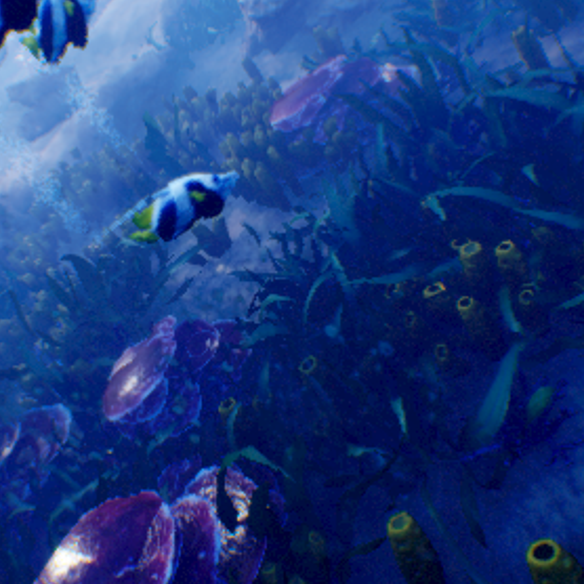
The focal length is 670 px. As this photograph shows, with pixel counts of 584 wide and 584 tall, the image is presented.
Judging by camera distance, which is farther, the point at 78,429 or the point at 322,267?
the point at 78,429

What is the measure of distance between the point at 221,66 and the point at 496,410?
29.2ft

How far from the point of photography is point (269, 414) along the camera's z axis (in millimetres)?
4261

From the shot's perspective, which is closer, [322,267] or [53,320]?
[322,267]

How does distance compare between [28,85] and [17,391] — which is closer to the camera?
[17,391]

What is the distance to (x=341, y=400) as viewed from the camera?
4.74 meters

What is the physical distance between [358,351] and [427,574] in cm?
175

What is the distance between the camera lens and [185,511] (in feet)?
12.5

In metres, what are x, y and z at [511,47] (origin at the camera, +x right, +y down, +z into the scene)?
(2.16, -2.48, 7.07)

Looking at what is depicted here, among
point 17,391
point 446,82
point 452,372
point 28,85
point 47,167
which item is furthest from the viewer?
point 28,85

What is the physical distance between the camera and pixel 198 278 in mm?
7248

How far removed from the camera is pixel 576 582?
314 cm

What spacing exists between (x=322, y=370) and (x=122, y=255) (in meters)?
4.32

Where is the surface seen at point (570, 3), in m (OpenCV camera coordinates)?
(2.46, -2.61, 6.38)

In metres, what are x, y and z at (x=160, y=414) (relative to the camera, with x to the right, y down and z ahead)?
(-1.08, 0.99, 5.34)

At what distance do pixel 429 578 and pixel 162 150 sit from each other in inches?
246

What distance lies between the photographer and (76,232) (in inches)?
387

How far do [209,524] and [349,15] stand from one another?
7.85 metres

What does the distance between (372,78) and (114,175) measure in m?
4.05

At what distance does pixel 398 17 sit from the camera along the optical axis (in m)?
8.44

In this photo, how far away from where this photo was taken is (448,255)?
16.0ft

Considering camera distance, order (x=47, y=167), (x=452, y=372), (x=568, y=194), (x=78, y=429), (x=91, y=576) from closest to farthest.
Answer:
1. (x=91, y=576)
2. (x=452, y=372)
3. (x=568, y=194)
4. (x=78, y=429)
5. (x=47, y=167)

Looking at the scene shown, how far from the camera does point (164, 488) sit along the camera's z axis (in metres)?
4.69
